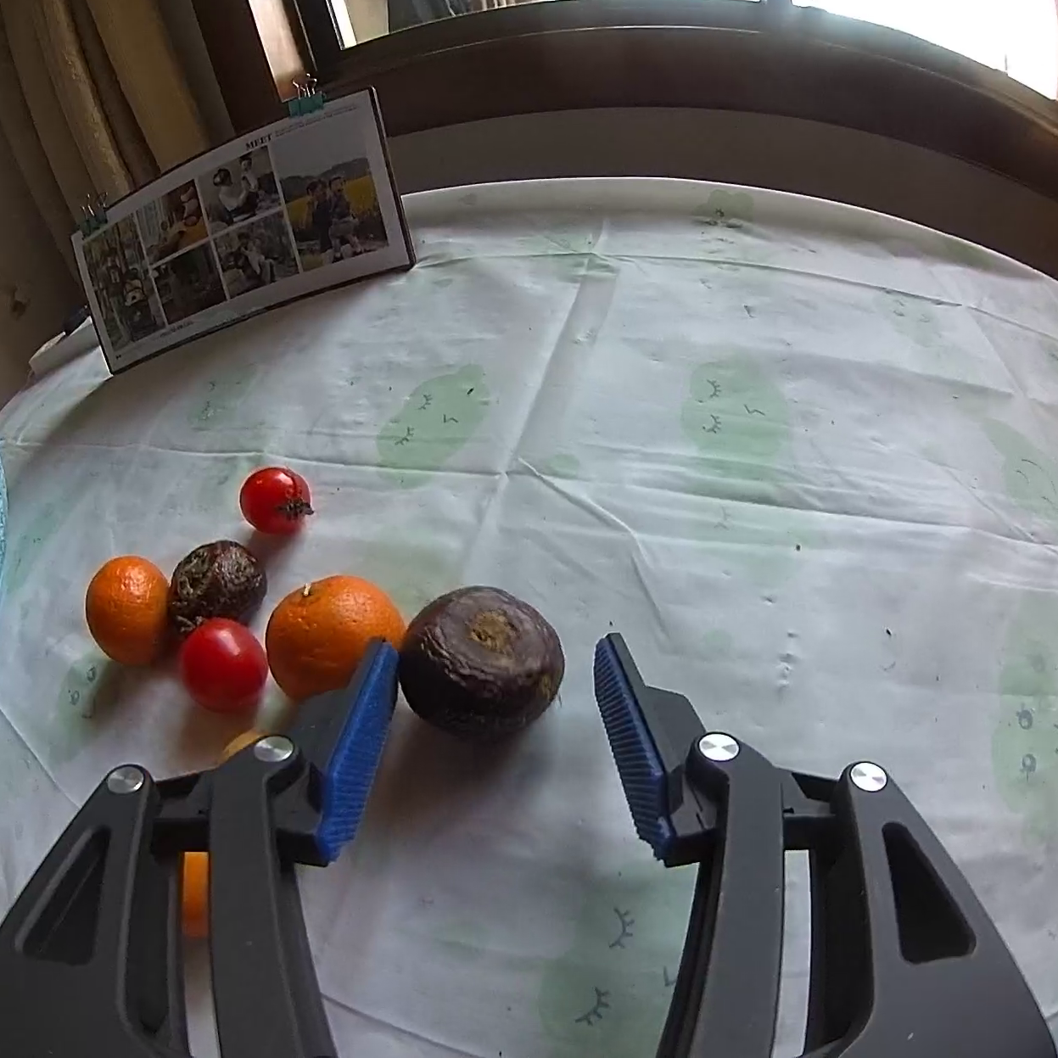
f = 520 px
(1) Would you say the dark fruit located at (480,660) is narrower than 20mm?
Solution: No.
(2) For horizontal centring in the photo, must the orange located at (332,635) travel left or right?
Solution: Right.
(3) what's the camera-frame offset from the dark fruit located at (480,660) to the orange located at (332,635) (left/right, up/down, forward/back)?
Solution: 37mm left, 3mm up and 7mm forward.
